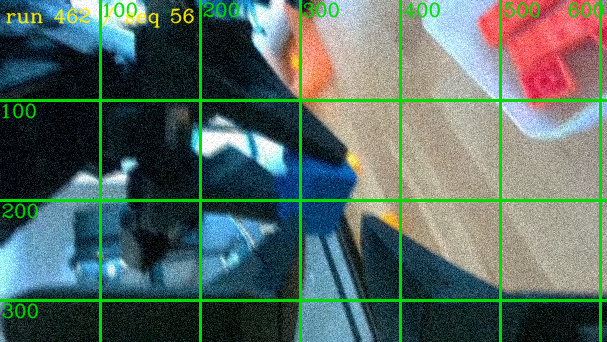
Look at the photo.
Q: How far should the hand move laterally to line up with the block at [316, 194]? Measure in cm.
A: Left by 0.6 centimetres
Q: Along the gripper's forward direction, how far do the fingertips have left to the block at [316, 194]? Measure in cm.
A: Roughly 1.9 centimetres
